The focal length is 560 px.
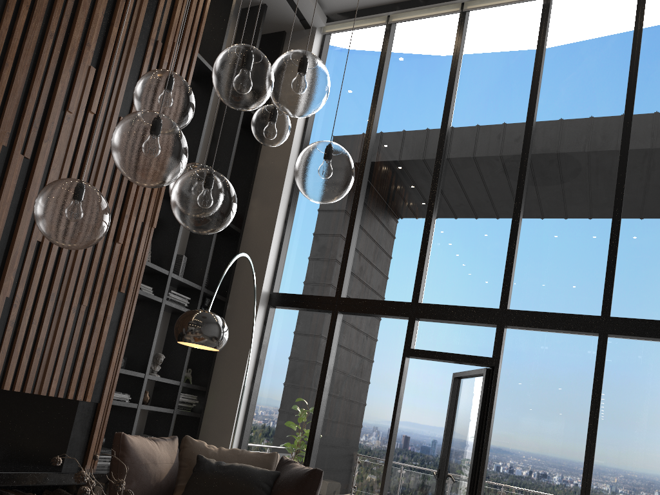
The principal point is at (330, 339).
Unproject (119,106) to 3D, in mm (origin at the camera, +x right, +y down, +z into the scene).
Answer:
(-1711, -1897, 4587)

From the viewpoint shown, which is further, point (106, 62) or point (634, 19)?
point (634, 19)

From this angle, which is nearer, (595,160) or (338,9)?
(595,160)

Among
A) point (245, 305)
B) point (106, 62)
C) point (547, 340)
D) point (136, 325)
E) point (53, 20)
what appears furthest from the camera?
point (245, 305)

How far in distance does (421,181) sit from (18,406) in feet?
14.3

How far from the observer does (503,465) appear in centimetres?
503

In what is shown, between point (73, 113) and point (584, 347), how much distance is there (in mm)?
4583

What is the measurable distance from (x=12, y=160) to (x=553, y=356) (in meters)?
4.55

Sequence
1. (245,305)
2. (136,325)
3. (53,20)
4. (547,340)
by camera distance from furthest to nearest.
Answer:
(245,305), (136,325), (547,340), (53,20)

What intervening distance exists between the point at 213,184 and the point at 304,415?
4226mm

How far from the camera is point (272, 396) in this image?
6199 mm

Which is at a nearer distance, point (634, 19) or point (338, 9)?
point (634, 19)

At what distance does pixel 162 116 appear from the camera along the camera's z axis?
1763 mm

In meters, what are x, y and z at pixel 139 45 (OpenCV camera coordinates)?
(-1.60, -2.47, 4.75)

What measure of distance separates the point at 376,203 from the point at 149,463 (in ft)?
12.3

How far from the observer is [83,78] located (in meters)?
4.29

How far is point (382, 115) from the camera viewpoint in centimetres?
637

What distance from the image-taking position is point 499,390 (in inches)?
204

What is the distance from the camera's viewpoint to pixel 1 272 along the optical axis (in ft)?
12.8

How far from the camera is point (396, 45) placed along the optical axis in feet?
21.3

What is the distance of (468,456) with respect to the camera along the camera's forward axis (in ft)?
17.5

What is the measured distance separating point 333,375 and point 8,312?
308 cm

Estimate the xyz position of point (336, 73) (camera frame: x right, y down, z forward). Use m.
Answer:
(0.07, -3.19, 6.78)
